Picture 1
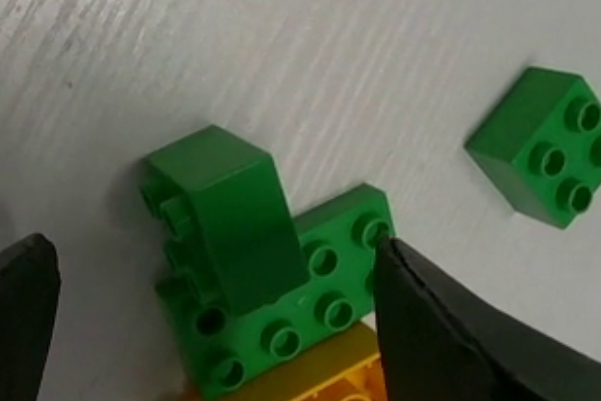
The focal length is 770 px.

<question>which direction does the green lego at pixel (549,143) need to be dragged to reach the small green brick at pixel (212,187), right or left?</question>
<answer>left</answer>
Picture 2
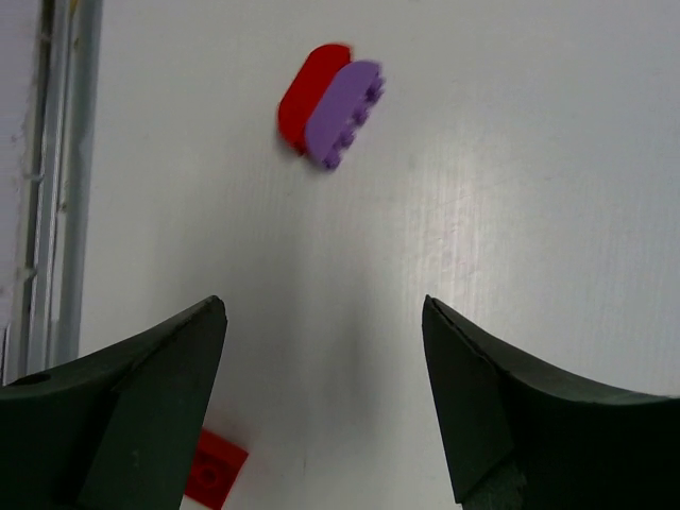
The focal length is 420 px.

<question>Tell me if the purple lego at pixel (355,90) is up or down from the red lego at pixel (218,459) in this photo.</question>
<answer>up</answer>
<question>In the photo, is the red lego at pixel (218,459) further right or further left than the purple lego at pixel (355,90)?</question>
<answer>left</answer>
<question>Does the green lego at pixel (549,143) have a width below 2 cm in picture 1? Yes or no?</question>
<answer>No</answer>
